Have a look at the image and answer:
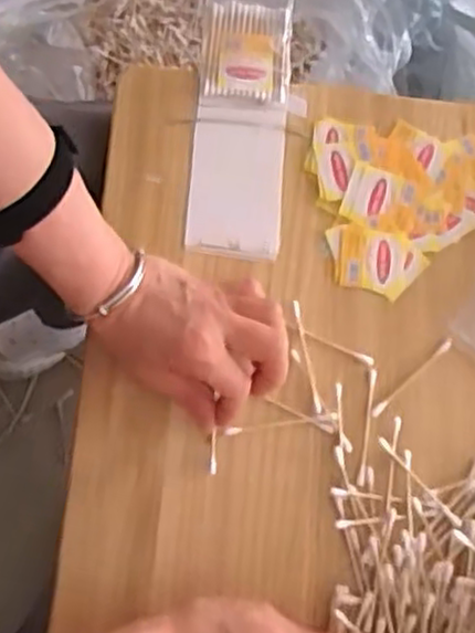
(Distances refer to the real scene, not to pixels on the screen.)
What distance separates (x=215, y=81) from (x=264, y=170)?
70mm

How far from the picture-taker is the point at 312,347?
50.9cm

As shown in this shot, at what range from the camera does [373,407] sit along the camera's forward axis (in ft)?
1.664

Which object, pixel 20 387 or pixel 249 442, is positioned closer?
pixel 249 442

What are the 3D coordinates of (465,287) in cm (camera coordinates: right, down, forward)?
(14.6, -2.2, 52.3)

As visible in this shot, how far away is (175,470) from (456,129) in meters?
0.292

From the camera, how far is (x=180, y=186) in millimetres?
504

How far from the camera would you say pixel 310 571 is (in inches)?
19.53

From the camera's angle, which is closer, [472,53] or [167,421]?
[167,421]

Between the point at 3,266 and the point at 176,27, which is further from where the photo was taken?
the point at 176,27

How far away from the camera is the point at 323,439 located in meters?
0.504

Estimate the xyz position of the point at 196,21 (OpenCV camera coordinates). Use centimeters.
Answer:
(-4.8, -35.4, 88.9)

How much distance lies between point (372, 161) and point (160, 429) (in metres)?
0.221

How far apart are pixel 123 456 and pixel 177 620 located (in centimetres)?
9.7

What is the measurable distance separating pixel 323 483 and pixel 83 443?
146 millimetres

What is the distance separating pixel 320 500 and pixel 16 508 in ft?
1.807

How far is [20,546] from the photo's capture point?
0.931 meters

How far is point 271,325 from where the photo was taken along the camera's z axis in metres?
0.464

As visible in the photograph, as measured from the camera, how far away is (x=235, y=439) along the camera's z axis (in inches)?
19.86

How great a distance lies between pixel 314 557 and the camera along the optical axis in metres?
0.498

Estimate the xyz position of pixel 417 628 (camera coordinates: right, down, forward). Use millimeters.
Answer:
(98, 170, 492)
